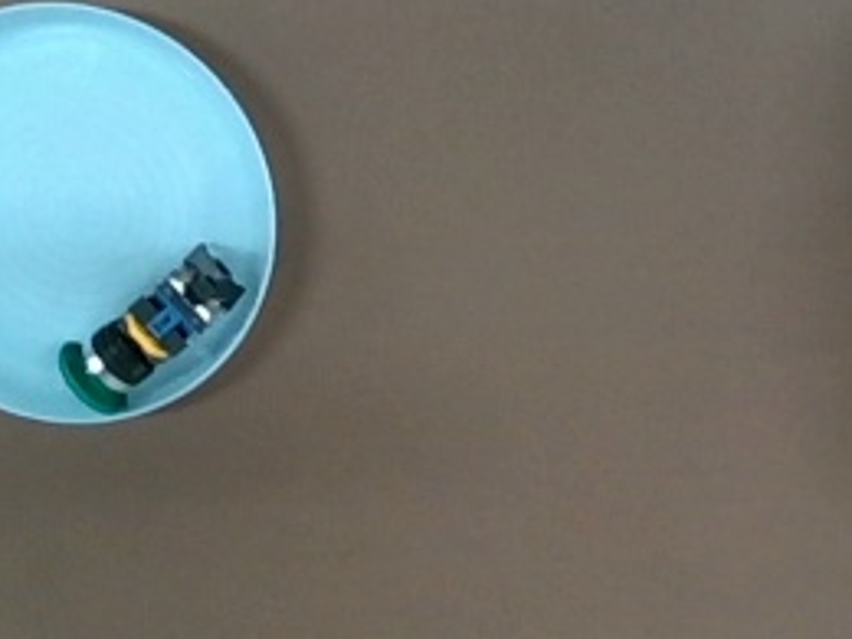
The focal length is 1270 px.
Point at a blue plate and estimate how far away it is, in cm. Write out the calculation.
Pixel: (8, 211)
Opposite edges: (65, 4), (65, 424)
Apparent size = 424 - 4 = 420 px
True size ≈ 18.3 cm
Distance from the camera = focal length * true size / apparent size = 1270 * 18.3 / 420 = 55.3 cm
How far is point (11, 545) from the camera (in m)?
0.59
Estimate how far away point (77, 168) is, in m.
0.56
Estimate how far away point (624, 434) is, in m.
0.57
